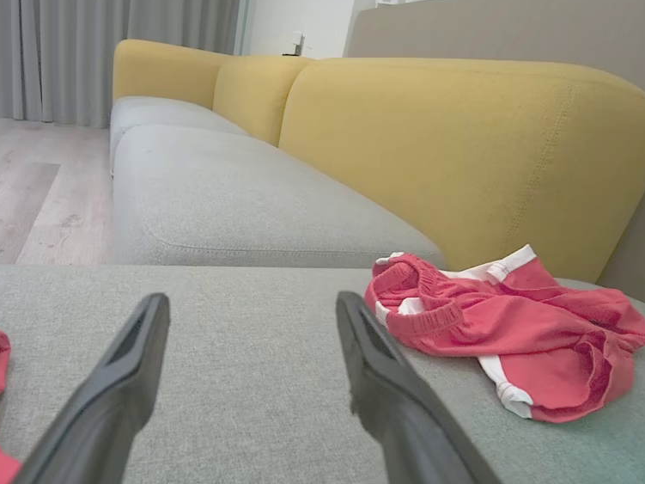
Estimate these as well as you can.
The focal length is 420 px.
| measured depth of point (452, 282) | 0.404 m |
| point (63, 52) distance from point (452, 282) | 3.539 m |
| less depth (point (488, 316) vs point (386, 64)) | Point (488, 316) |
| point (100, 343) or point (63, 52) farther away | Point (63, 52) |
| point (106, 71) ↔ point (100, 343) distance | 3.504 m |
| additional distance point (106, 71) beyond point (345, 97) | 1.828 m |
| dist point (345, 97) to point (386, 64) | 0.144 m |
